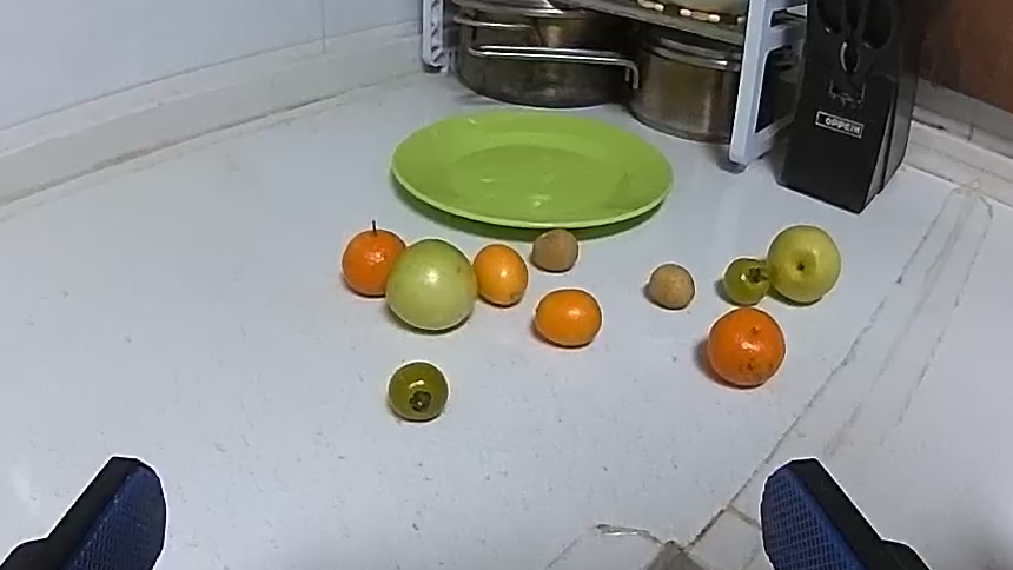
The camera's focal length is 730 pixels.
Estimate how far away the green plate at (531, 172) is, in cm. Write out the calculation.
Physical size ≈ 22.3 cm
Edges: (390, 167), (672, 175)
Apparent size = √((672 - 390)² + (175 - 167)²) = 282 px
Distance = focal length · physical size / apparent size = 730 · 22.3 / 282 = 57.7 cm
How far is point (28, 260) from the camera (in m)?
0.465
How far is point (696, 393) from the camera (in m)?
0.362
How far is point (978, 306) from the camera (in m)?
0.429
